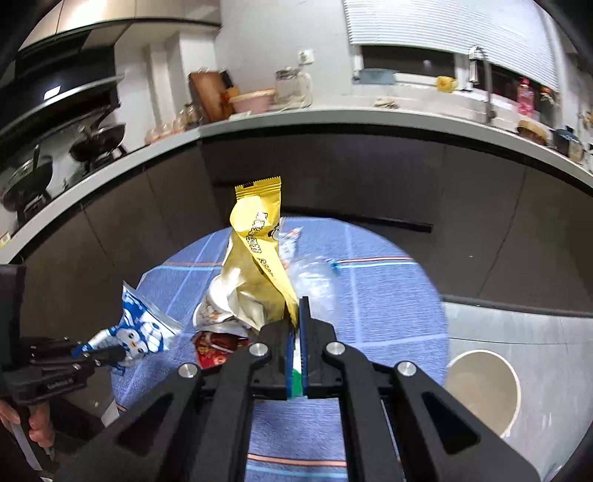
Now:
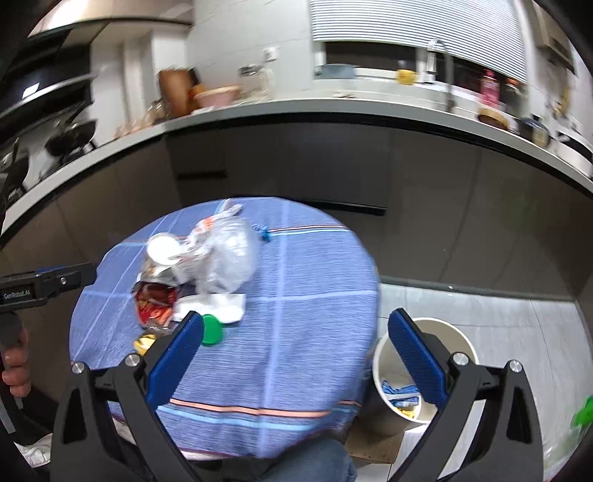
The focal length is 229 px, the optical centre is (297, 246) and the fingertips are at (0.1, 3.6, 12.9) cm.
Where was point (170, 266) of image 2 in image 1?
[239, 314]
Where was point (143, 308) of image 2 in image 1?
[204, 354]
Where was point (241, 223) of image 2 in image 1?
[320, 267]
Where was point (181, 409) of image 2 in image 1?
[263, 465]
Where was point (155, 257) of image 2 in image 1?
[219, 303]
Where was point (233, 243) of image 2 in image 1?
[316, 293]
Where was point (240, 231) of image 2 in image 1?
[322, 280]
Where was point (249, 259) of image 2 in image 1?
[333, 309]
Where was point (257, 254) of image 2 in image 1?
[336, 298]
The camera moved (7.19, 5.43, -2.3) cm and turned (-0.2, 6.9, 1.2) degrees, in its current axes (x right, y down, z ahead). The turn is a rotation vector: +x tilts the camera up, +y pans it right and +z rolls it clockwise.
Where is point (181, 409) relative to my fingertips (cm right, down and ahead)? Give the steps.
Same point in image 1: (263, 465)
Lens distortion: too large to triangulate
Estimated depth ≈ 16.7 cm
Right of the camera ≈ -12.0 cm
Down from the camera ≈ 16.8 cm
Offset = (right, down, depth) − fingertips = (-12.0, 16.8, 16.7) − (0.1, 3.6, 12.9) = (-12.1, 13.2, 3.8) cm
Between the fingers? no
